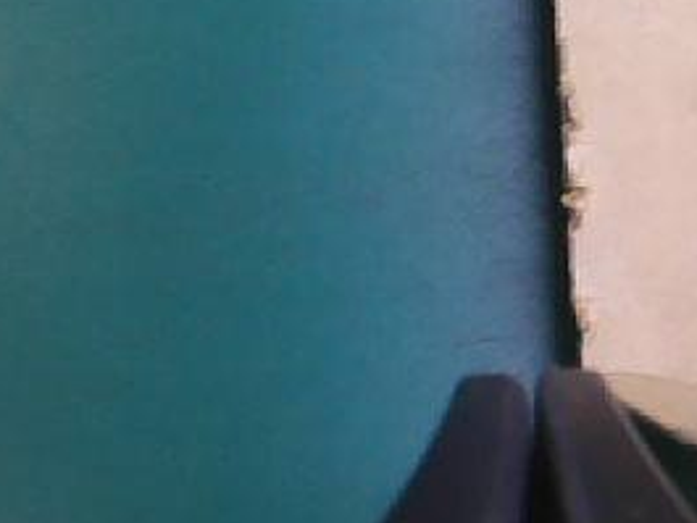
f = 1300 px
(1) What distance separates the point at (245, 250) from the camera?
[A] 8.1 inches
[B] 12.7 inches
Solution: B
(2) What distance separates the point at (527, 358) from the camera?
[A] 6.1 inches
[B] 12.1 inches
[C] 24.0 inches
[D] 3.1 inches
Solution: B
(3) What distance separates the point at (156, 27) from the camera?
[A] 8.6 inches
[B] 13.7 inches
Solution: B
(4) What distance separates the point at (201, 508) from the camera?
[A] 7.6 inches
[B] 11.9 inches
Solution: B
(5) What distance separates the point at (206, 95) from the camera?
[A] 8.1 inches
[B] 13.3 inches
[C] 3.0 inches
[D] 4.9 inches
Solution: B
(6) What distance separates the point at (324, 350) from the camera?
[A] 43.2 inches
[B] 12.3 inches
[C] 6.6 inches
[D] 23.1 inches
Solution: B
